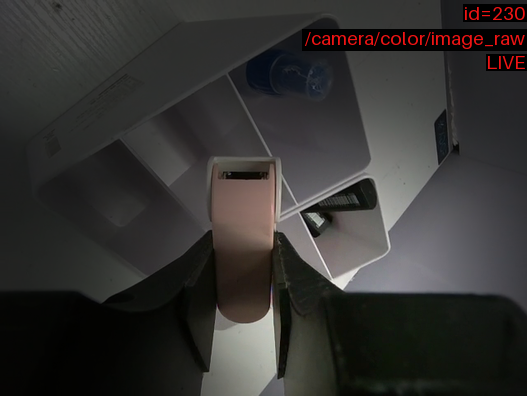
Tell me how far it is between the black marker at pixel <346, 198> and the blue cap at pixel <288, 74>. 97 mm
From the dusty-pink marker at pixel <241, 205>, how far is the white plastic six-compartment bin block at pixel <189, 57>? 95 mm
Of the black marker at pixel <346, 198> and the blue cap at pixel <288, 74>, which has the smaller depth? the blue cap
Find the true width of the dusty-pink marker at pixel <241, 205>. 22 mm
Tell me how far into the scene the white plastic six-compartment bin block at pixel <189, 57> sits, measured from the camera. 166 mm
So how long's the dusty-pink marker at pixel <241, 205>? 65 mm
